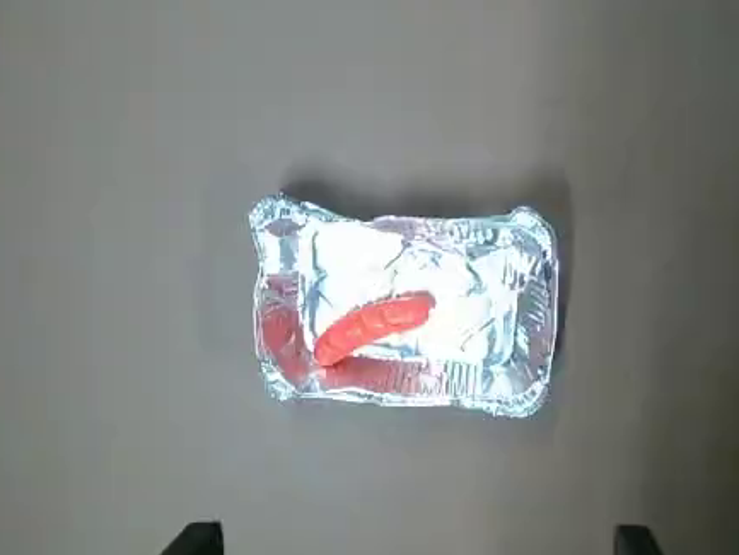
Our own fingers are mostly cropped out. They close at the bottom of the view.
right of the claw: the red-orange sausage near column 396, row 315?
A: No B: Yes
A
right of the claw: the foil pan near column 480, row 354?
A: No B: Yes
B
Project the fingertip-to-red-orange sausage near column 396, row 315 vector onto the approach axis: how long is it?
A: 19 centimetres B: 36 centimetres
B
